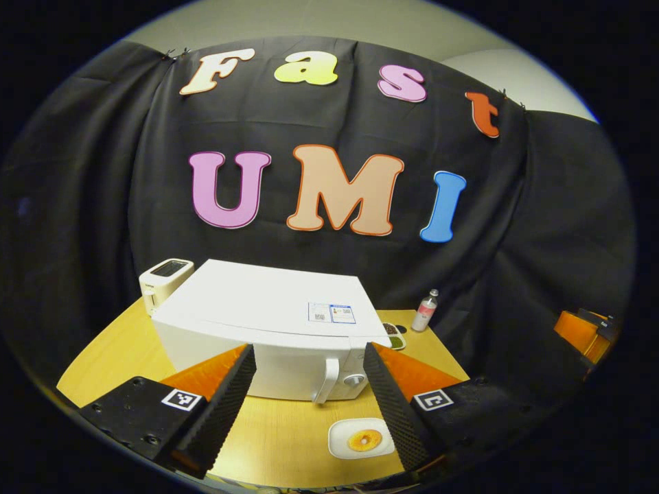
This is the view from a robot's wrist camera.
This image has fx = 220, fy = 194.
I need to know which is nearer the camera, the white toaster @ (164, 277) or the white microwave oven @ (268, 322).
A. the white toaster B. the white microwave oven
B
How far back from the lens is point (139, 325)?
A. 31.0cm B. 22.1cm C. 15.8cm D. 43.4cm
D
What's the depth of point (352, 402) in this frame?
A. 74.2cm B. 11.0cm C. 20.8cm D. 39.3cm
D
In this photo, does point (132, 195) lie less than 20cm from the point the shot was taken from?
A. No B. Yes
A
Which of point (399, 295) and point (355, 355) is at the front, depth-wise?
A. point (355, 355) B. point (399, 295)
A
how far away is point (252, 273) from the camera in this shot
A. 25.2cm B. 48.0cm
B
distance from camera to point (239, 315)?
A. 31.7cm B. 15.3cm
A
